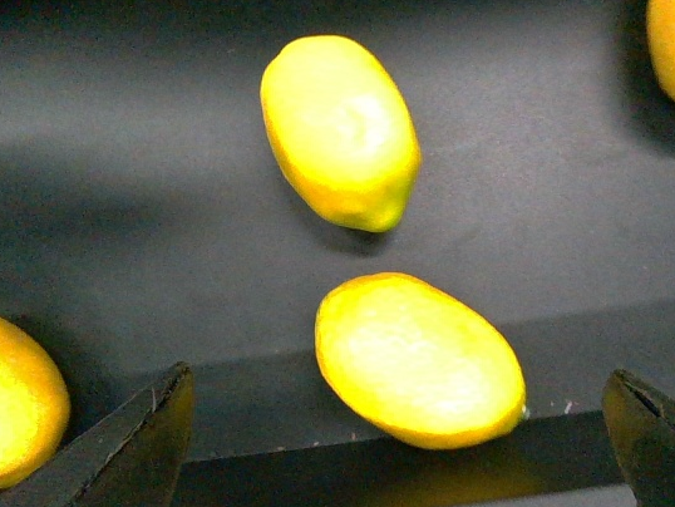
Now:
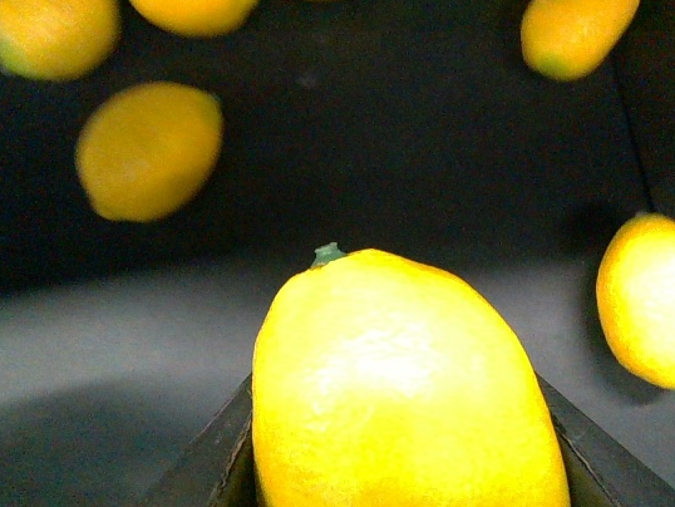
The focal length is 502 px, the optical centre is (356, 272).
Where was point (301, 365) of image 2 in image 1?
moved
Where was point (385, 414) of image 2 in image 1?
moved
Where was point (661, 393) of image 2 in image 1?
out of view
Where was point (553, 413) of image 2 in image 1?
on the gripper
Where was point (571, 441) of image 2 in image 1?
on the gripper
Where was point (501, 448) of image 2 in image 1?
moved
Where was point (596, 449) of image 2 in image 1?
on the gripper
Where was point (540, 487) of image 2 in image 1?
on the gripper
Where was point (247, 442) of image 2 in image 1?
on the gripper
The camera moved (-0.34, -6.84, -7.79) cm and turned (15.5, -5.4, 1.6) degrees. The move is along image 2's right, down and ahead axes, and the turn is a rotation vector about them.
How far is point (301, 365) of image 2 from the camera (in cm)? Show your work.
Match in image 1: it moved, so can't triangulate
Estimated depth ~ 7.3 cm
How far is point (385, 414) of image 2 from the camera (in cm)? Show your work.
Match in image 1: it moved, so can't triangulate
Estimated depth ~ 6.9 cm
